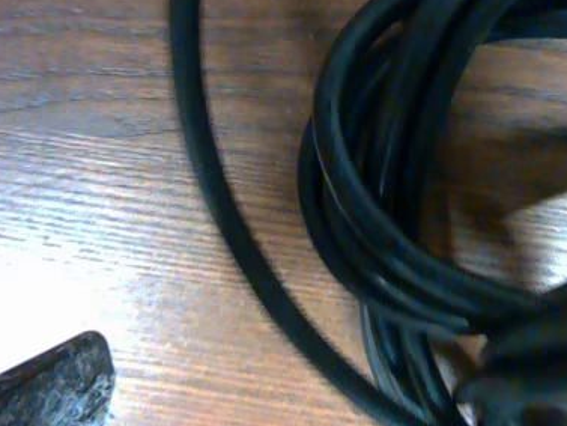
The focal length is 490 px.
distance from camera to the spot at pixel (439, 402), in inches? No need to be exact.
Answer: 4
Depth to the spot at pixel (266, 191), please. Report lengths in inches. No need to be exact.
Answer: 4
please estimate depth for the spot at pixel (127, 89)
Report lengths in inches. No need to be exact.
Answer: 4
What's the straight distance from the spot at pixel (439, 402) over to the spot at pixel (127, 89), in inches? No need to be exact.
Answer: 4
